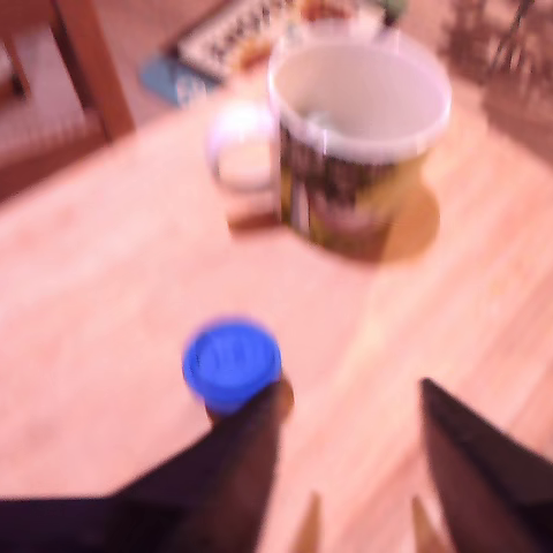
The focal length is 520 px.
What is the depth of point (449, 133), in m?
0.33
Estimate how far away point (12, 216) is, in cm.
25.0
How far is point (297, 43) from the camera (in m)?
0.23
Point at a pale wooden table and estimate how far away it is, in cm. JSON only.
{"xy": [84, 347], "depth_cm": 22.4}
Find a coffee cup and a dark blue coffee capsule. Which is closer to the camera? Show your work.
Coffee cup: pixel (354, 128), depth ≈ 27.8 cm
Dark blue coffee capsule: pixel (230, 363), depth ≈ 19.0 cm
Comparison: 19.0 < 27.8
Closer to the camera: dark blue coffee capsule
